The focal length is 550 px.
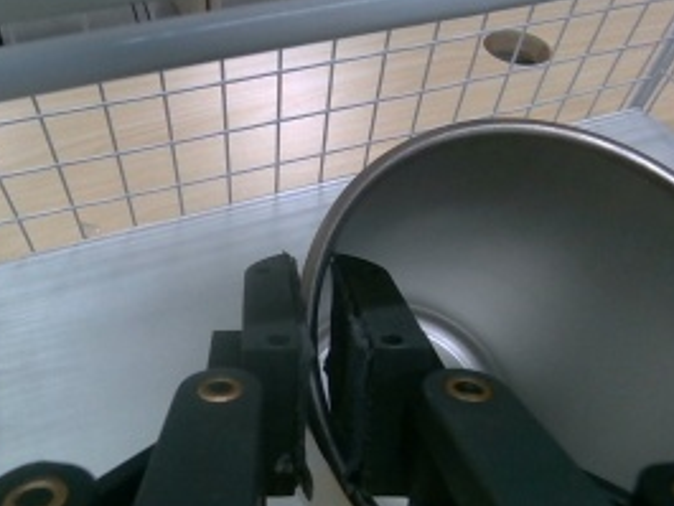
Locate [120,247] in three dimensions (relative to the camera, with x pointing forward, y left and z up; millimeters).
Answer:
(256, 105, 3)

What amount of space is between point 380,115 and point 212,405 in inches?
12.23

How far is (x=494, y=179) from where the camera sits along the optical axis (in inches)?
6.29

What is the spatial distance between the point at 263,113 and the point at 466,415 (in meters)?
0.309

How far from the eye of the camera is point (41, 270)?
0.242 meters

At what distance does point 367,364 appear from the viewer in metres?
0.080

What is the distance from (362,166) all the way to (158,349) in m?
0.160

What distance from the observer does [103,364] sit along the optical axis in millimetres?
216

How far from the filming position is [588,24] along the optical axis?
0.449 meters

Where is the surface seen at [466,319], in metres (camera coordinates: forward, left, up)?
(0.190, -0.042, -0.022)

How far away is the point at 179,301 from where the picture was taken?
0.240 m

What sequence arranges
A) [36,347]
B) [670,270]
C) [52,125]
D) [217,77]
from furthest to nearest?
1. [217,77]
2. [52,125]
3. [36,347]
4. [670,270]

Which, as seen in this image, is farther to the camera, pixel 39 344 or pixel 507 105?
pixel 507 105

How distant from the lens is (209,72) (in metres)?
0.374

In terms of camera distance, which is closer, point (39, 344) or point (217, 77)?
point (39, 344)

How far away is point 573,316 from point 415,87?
24.3cm

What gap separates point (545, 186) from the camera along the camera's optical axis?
0.159 m
